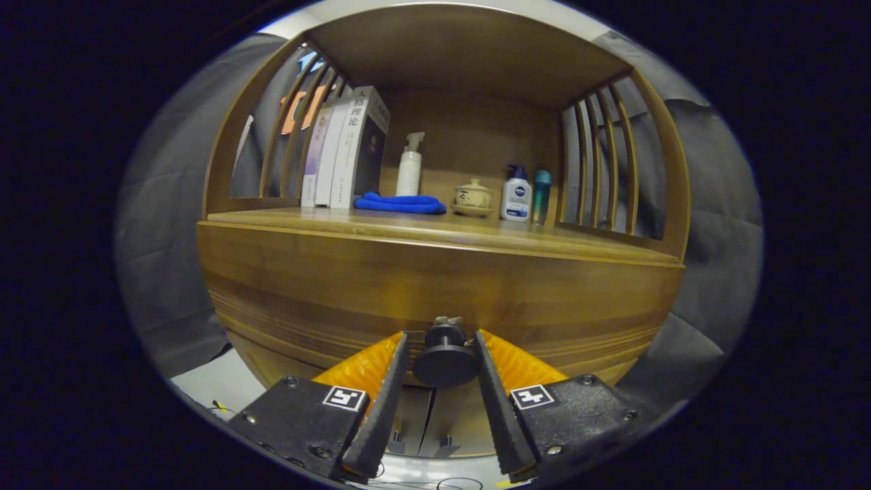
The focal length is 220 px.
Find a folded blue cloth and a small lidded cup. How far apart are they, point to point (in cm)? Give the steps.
Folded blue cloth: at (401, 202), depth ≈ 32.5 cm
Small lidded cup: at (473, 196), depth ≈ 38.4 cm
Offset in the image plane ≈ 12.2 cm
Depth offset = 38.4 - 32.5 = 5.9 cm
Straight-line distance = √(offset in the image plane² + depth offset²) = √(12.2² + 5.9²) = 13.6 cm
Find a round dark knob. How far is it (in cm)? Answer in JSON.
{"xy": [446, 359], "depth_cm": 10.5}
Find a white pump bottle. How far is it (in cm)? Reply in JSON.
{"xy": [409, 167], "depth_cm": 40.0}
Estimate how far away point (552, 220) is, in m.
0.46
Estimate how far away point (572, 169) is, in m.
0.39
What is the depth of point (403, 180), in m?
0.41
